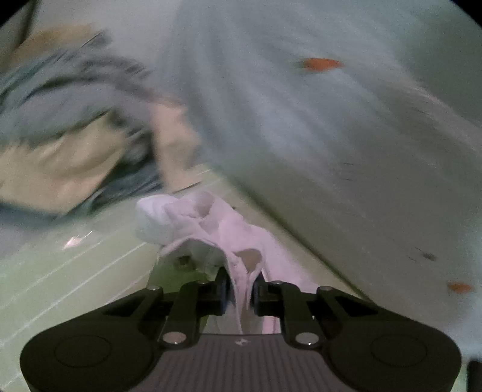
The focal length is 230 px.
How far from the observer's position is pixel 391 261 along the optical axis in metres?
0.283

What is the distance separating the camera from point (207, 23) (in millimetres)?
355

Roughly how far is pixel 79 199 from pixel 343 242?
0.398 m

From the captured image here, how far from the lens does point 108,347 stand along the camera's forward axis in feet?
0.152

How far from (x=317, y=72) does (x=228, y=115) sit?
0.206 metres

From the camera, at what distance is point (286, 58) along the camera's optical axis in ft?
1.016

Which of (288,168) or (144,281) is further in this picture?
(288,168)

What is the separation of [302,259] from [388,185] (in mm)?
190

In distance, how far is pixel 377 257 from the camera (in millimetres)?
299

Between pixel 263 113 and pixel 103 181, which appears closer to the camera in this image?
pixel 103 181

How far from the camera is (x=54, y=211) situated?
0.676ft

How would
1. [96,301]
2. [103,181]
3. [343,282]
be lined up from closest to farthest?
[96,301]
[103,181]
[343,282]

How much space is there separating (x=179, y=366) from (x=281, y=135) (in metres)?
0.389

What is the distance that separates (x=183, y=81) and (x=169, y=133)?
22.0cm

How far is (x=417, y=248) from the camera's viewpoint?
0.247 metres

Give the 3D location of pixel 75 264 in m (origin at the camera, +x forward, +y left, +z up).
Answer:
(0.207, 0.196, -0.060)

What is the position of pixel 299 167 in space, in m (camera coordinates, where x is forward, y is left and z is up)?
(0.372, -0.103, 0.081)

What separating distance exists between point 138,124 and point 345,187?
32.6cm

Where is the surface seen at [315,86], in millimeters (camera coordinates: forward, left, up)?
(304, -124, 207)

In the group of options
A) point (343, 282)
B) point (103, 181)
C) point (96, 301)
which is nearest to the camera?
point (96, 301)

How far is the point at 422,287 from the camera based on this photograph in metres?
0.253

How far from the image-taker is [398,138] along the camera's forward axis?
24.0 centimetres

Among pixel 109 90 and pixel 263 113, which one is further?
pixel 263 113
